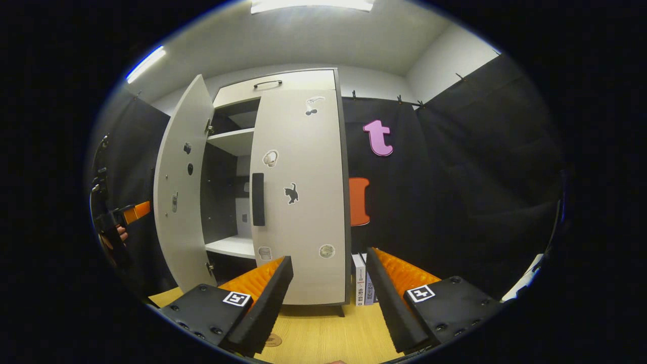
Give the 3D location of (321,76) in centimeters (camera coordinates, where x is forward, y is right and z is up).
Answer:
(47.4, -0.9, 46.9)

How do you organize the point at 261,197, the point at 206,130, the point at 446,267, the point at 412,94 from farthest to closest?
the point at 412,94, the point at 446,267, the point at 206,130, the point at 261,197

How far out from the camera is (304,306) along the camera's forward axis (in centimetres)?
39.2

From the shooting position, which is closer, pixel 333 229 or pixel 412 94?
pixel 333 229

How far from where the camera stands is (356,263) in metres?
0.568

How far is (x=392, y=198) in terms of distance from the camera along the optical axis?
0.899 meters

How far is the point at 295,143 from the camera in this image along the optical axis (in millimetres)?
434

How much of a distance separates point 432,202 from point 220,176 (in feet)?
3.958

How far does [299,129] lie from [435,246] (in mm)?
1129

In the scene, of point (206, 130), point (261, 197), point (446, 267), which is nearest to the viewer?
point (261, 197)

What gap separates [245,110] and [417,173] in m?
1.035

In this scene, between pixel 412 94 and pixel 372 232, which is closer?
pixel 372 232

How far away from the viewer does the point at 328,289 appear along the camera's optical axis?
1.293 feet

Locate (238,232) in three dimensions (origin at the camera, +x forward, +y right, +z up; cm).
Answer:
(69.6, -43.0, -26.7)

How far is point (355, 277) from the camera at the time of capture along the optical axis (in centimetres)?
54.1

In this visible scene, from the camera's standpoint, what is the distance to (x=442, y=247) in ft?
2.554

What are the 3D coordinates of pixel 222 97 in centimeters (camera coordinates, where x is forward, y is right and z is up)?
(46.1, -41.4, 40.8)

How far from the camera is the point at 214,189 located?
0.541 m

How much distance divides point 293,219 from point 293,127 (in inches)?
11.75

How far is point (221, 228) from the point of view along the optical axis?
56.8 cm

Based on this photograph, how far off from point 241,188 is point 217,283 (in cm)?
53.0

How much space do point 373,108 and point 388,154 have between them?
0.399 metres

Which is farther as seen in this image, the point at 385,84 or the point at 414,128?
the point at 385,84
